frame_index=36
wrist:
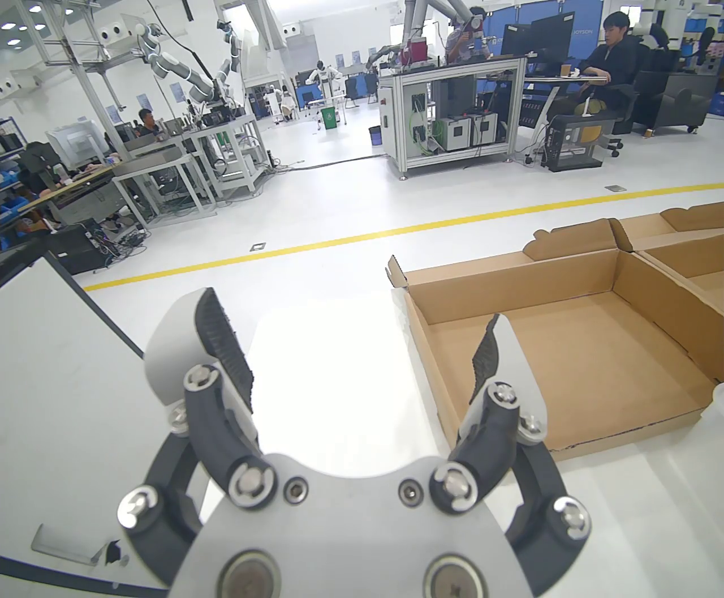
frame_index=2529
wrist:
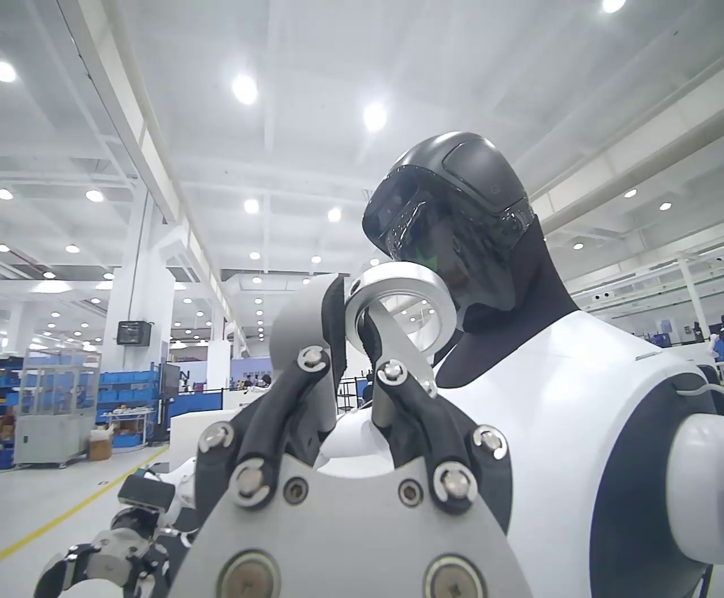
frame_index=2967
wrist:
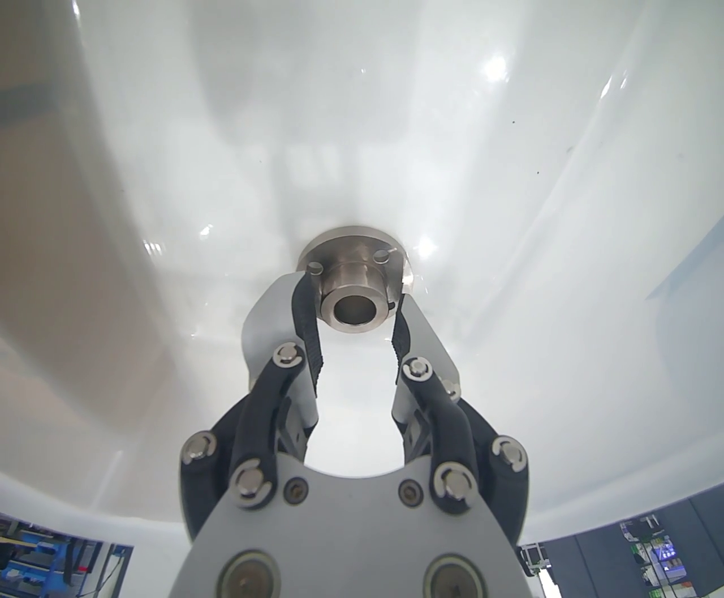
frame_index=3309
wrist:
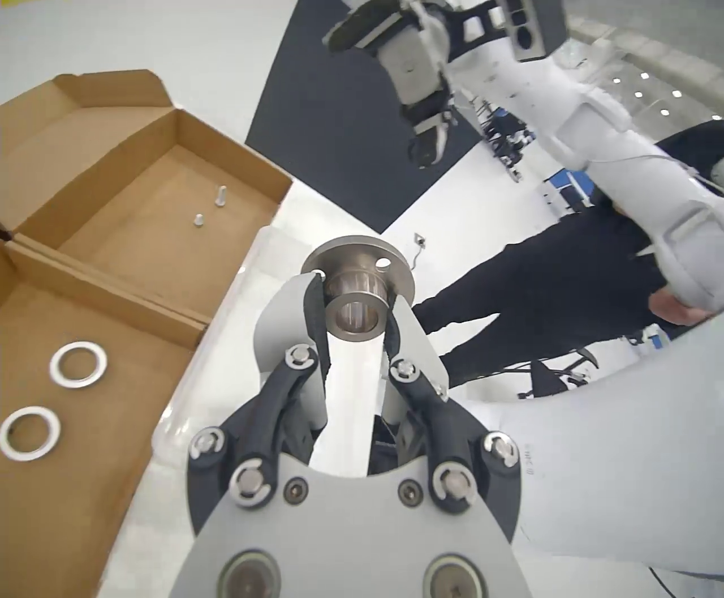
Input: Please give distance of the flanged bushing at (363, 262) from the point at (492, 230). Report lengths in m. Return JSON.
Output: {"value_m": 3.75}
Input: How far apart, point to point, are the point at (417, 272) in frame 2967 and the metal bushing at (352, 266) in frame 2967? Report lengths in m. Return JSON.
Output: {"value_m": 0.03}
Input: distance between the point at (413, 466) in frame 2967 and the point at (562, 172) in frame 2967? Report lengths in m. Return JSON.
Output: {"value_m": 0.12}
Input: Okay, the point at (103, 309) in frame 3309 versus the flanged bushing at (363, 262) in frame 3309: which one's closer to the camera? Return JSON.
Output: {"value": "flanged bushing at (363, 262) in frame 3309"}
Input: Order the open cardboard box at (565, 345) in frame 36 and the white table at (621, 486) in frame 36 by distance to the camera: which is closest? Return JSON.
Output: {"value": "white table"}
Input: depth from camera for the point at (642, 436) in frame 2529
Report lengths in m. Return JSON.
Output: {"value_m": 0.16}
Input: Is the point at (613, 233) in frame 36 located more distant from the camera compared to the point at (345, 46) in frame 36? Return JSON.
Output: {"value": false}
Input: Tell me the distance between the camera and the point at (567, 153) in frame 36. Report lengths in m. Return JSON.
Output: {"value_m": 2.47}
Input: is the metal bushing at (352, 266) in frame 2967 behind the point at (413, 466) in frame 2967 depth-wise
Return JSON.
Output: {"value": true}
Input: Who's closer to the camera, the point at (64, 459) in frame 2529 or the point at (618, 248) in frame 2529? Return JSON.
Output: {"value": "point at (64, 459) in frame 2529"}
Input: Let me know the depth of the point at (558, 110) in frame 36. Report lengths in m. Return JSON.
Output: {"value_m": 2.49}
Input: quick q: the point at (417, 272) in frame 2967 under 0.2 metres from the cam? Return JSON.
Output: {"value": true}
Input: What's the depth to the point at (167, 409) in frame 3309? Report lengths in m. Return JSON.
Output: {"value_m": 0.23}
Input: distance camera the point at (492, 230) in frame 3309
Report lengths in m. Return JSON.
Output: {"value_m": 3.33}
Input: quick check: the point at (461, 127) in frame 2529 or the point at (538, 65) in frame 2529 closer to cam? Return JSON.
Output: {"value": "point at (538, 65) in frame 2529"}
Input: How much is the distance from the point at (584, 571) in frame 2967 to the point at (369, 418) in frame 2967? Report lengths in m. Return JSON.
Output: {"value_m": 5.03}
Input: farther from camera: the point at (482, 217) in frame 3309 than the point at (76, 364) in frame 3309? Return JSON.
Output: {"value": true}
